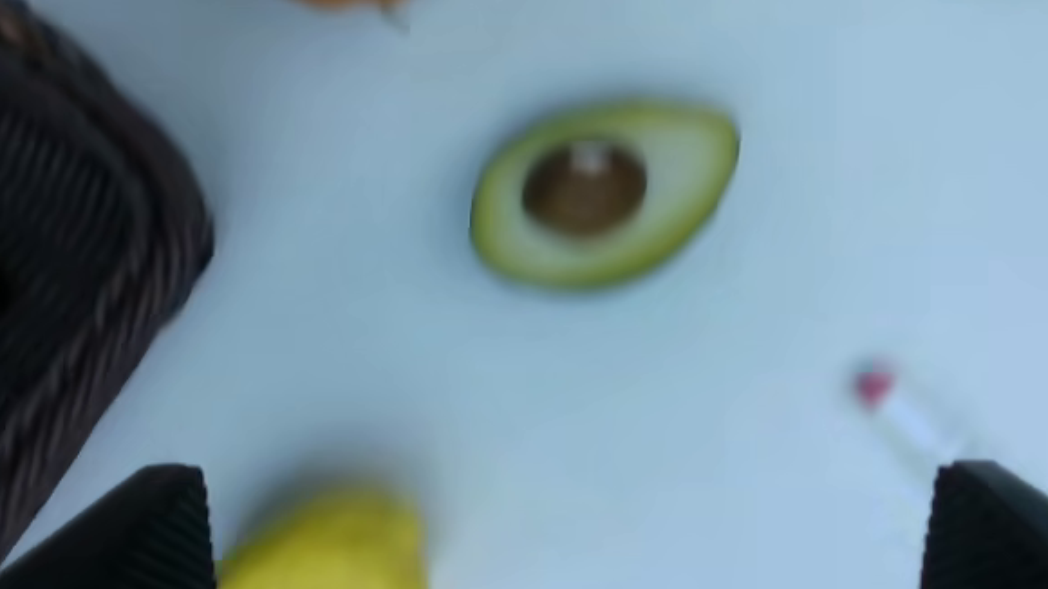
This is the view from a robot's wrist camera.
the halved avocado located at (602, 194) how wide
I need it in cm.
roughly 8.0 cm
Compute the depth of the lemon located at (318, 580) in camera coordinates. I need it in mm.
It's 334 mm away.
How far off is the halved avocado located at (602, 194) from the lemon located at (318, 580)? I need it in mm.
It comes to 146 mm.
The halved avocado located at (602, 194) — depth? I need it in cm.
The depth is 33.8 cm.
